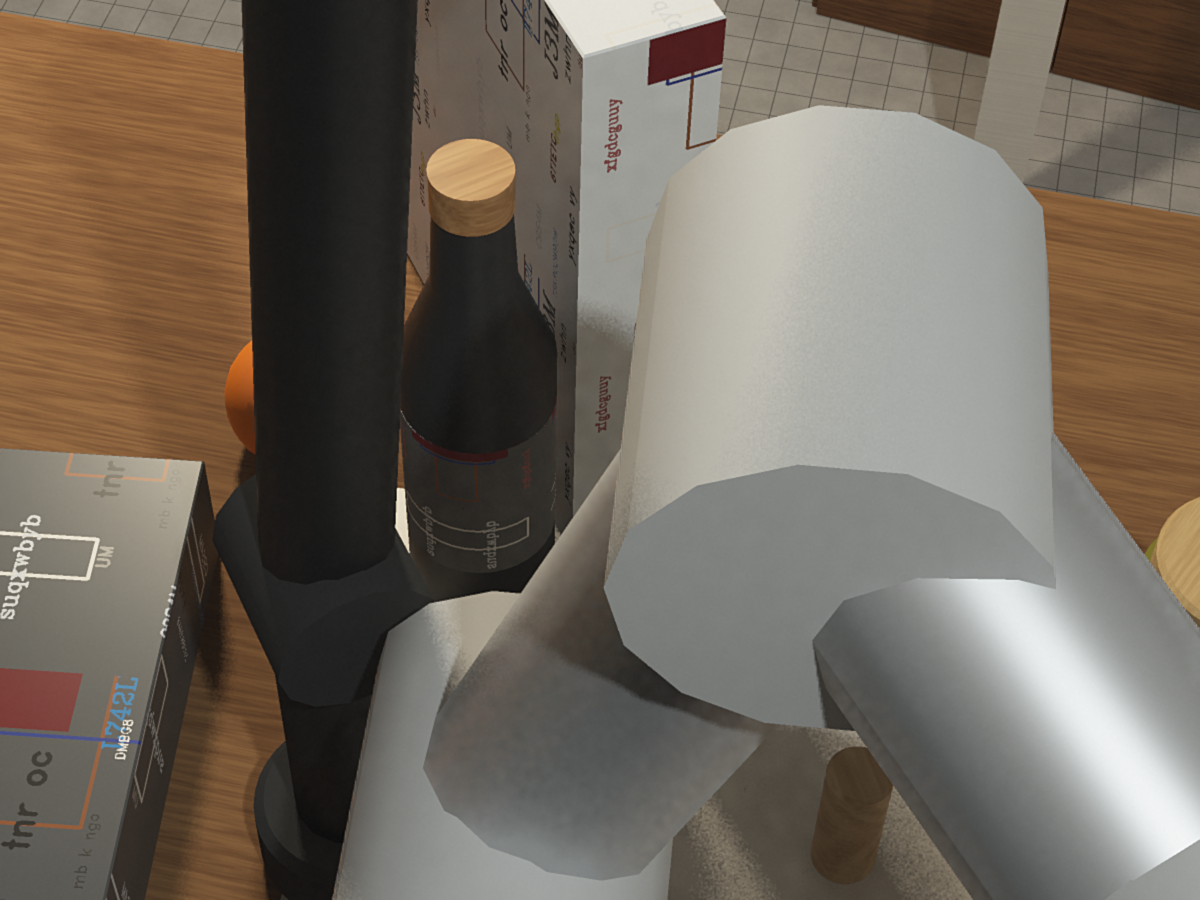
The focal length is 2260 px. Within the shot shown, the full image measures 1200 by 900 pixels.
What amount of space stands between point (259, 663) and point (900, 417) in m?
0.509

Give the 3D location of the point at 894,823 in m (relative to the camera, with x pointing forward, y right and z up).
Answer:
(0.874, 0.114, -0.144)

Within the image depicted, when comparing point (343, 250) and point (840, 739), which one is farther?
point (840, 739)

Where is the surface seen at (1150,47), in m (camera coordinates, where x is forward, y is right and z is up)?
(2.479, 0.603, 0.441)

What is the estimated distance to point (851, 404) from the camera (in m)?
0.458

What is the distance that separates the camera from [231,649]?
36.19 inches

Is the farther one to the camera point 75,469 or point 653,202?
point 75,469

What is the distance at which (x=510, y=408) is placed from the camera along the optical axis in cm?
82.2

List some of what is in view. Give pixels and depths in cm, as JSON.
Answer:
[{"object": "cylinder", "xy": [850, 816], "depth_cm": 81.7}]

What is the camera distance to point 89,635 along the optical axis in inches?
33.50

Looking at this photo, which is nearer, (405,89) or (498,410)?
(405,89)

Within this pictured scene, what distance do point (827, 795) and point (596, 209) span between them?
0.227 meters

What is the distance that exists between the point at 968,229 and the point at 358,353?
7.71 inches

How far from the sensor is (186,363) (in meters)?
1.015

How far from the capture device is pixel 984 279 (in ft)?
1.612

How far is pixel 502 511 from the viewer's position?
86.7cm

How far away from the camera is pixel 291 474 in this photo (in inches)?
26.11

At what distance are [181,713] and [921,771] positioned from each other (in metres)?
0.473
